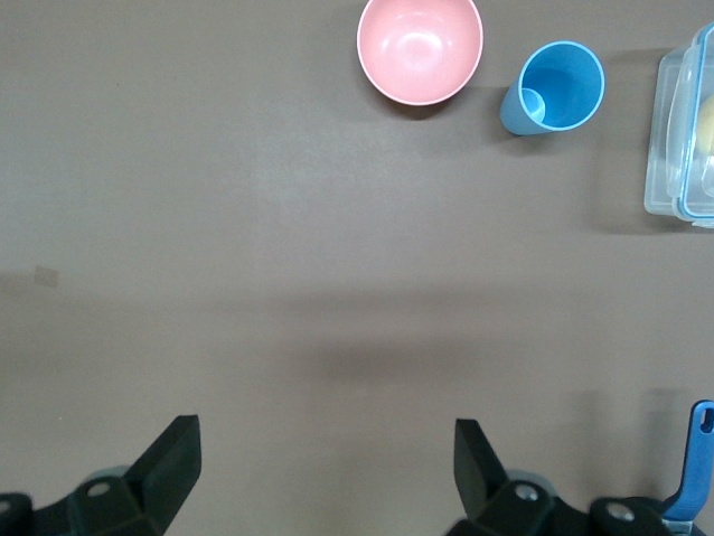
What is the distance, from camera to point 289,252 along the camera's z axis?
54.8 cm

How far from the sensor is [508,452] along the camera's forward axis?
1.893ft

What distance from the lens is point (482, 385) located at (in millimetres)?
565

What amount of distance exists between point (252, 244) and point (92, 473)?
39.5 centimetres

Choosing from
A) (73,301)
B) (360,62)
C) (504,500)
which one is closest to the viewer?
(504,500)

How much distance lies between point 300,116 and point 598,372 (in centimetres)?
50.1

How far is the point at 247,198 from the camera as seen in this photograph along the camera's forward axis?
541mm

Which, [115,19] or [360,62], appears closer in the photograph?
[360,62]

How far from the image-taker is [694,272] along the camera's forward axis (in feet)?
1.77

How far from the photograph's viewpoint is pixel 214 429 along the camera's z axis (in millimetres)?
581

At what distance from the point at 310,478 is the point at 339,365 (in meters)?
0.17

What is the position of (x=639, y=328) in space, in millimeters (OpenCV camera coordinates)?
(365, 78, 551)

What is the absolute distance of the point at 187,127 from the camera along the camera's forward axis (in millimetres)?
532

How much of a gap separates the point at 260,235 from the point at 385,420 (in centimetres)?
29.2

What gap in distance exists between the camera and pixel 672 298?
54.5 centimetres

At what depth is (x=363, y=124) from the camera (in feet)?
1.73

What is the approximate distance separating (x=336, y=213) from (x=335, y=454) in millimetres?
324

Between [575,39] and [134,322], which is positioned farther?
[134,322]

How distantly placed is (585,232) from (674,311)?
15.8 centimetres

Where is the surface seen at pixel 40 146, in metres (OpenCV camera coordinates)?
(-0.395, -0.152, 0.539)

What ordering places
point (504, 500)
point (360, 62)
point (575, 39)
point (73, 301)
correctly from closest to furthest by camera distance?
point (504, 500) < point (360, 62) < point (575, 39) < point (73, 301)

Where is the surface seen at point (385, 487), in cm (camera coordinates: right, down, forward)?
(3.9, 30.0, 58.7)

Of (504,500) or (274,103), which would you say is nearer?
(504,500)
